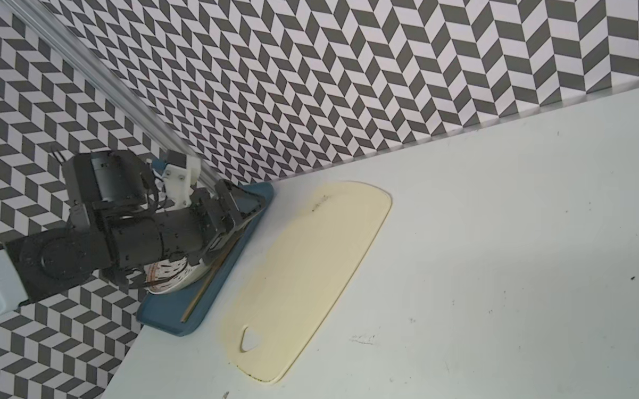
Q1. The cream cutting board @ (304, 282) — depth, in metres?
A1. 0.446

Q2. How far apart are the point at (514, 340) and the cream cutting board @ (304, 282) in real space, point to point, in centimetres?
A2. 24.2

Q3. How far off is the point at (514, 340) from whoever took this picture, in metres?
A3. 0.279

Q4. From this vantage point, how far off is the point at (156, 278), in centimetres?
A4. 57.8

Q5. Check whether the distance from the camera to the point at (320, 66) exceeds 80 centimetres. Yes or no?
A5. no

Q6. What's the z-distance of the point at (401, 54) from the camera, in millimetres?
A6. 463

